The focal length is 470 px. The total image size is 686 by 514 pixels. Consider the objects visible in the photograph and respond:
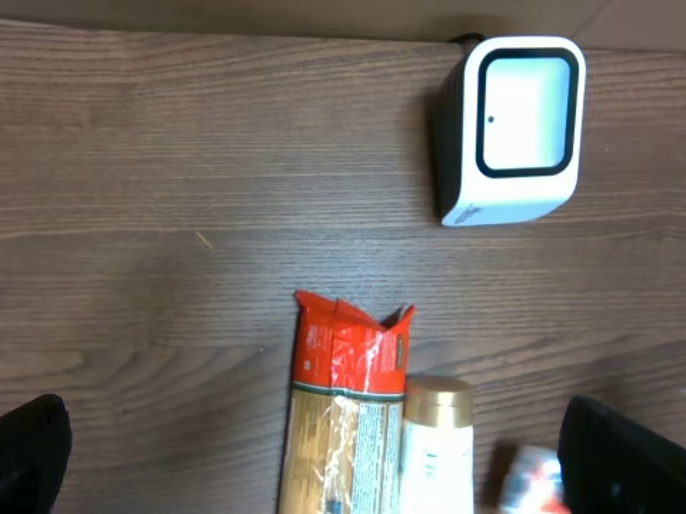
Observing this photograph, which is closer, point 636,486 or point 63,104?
point 636,486

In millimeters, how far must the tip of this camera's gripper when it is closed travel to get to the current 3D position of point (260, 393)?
266

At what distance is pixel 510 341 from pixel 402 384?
11.3 cm

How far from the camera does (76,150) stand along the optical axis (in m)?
0.343

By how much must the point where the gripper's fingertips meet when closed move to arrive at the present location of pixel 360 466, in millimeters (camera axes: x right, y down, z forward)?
(20, 106, 217)

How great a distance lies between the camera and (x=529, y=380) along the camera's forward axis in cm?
38.6

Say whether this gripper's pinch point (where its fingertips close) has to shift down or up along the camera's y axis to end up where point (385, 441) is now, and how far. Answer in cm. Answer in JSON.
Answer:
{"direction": "down", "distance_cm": 9.1}

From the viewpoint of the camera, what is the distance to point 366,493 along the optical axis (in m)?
0.310

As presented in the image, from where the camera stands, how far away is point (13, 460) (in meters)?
0.073

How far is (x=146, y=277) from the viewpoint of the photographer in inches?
13.42

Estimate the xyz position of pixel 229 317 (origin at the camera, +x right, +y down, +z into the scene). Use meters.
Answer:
(-0.087, 0.046, 0.349)

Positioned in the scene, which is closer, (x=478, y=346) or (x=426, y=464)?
(x=426, y=464)

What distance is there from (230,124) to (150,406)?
22.6 cm

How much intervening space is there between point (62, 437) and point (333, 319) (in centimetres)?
25.2

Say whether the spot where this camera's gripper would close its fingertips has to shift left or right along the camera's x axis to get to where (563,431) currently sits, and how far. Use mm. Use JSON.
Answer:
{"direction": "right", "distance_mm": 50}

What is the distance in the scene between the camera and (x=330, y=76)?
38.9 cm

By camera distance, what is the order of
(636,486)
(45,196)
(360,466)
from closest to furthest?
(636,486) < (360,466) < (45,196)

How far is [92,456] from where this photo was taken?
318mm

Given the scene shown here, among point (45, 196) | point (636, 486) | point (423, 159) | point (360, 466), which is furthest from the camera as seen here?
point (423, 159)

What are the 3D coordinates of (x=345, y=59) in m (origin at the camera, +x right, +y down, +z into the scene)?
(0.001, -0.167, 0.393)

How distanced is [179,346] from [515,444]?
274 mm

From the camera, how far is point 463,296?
0.385m

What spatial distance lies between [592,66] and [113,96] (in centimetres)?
41.8

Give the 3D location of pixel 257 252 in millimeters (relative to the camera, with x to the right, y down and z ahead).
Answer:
(-67, -4, 359)

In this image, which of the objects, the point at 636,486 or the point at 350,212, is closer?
the point at 636,486

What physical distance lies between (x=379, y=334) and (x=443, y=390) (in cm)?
6.0

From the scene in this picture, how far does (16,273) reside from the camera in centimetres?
32.4
